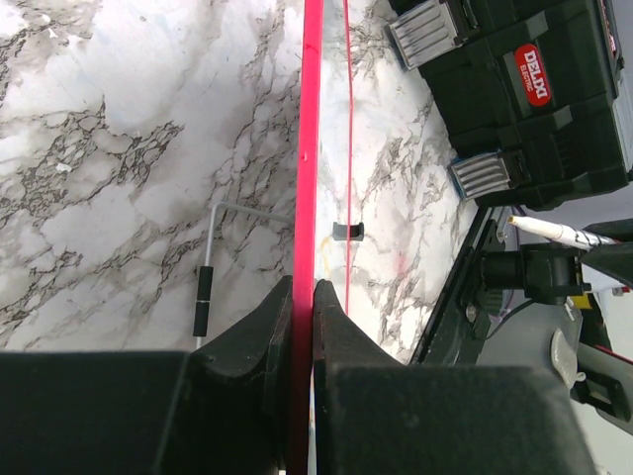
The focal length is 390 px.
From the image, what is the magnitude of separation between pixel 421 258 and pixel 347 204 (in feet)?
0.53

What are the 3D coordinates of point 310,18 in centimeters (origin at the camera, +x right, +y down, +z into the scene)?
(-0.3, -7.6, 13.1)

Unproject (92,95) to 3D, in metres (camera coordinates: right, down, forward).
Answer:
(-0.153, -0.099, 0.259)

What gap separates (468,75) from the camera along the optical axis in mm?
516

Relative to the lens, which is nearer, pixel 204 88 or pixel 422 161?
pixel 204 88

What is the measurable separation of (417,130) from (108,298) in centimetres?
44.5

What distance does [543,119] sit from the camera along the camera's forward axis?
0.49 meters

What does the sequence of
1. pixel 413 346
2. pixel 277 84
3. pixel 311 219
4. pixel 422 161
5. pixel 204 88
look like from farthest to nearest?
1. pixel 422 161
2. pixel 413 346
3. pixel 277 84
4. pixel 204 88
5. pixel 311 219

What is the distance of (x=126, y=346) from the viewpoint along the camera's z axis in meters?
0.26

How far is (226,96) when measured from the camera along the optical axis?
332mm

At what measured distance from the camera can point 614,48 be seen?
1.674 ft

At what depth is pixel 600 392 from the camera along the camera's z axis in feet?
3.34

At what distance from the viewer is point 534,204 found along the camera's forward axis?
1.876 ft

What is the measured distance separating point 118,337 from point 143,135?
14.5 cm

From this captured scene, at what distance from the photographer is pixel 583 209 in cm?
78.3

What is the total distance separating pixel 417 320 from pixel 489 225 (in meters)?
0.27

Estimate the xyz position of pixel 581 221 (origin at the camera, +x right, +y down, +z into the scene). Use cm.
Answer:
(54.6, -4.4, 79.9)

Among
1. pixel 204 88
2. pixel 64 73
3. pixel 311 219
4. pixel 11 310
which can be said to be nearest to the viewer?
pixel 311 219

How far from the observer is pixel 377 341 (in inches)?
17.70

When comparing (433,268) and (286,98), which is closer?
(286,98)

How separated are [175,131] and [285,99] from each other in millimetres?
123

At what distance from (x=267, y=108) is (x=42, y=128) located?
18.3 cm

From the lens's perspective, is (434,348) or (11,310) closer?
(11,310)
